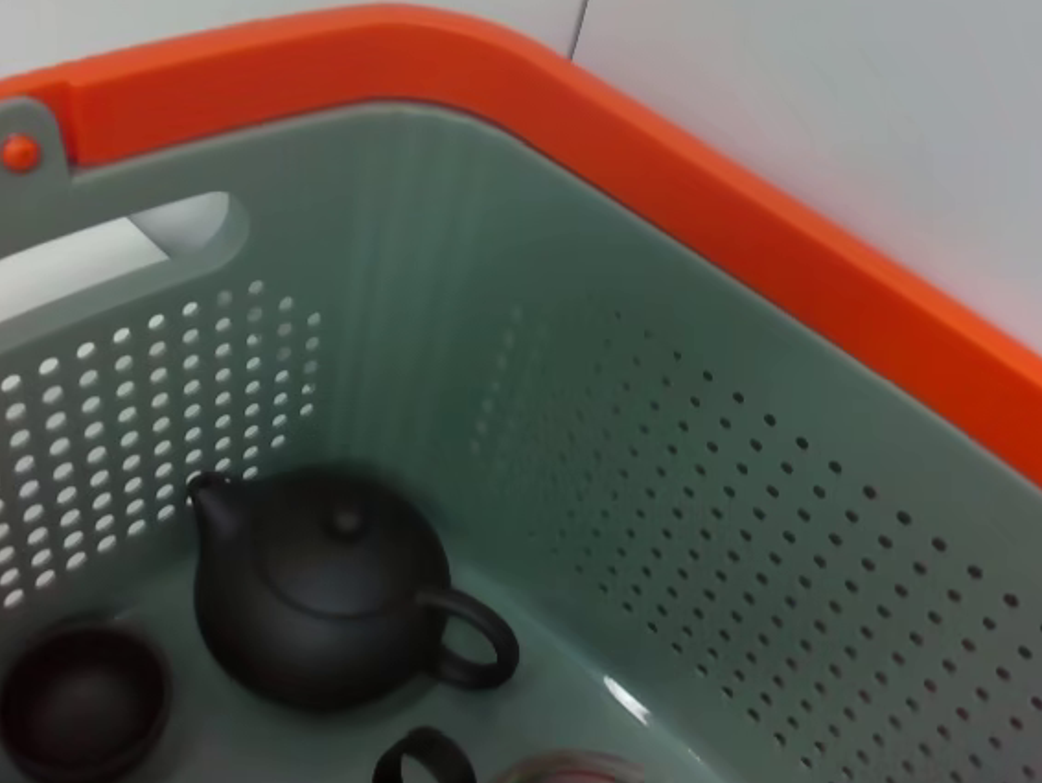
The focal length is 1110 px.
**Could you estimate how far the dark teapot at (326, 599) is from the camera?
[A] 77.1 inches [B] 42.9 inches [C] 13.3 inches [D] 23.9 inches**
[C]

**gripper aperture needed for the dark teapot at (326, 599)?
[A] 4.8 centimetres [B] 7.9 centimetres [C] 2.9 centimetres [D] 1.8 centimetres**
[B]

